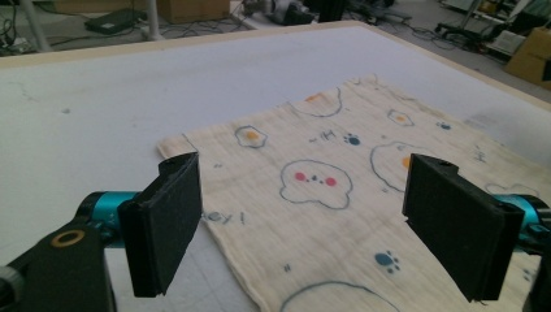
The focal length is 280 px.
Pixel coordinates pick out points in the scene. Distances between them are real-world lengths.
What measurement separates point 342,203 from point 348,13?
3.330 metres

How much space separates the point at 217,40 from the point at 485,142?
35.2cm

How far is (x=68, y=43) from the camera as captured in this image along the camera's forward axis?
166.9 cm

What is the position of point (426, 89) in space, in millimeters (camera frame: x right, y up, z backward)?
(205, 91, -381)

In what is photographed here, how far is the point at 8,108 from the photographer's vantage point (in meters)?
0.225

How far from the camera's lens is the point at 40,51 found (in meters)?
1.440

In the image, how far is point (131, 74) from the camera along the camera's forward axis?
291 millimetres

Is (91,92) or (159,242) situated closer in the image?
(159,242)

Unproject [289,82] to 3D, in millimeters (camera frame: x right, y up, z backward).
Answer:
(16, 86, -332)

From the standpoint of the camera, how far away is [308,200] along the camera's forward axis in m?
0.201

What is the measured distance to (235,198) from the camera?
193mm

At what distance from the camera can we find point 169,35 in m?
1.979

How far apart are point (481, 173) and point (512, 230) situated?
0.239 metres

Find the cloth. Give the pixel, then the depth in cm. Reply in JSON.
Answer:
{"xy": [312, 189], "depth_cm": 21.0}

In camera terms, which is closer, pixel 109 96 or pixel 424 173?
pixel 424 173

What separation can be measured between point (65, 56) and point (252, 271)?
0.308m

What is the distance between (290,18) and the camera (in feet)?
7.587

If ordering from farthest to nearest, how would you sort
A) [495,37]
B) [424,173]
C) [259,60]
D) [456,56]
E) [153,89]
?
1. [495,37]
2. [456,56]
3. [259,60]
4. [153,89]
5. [424,173]
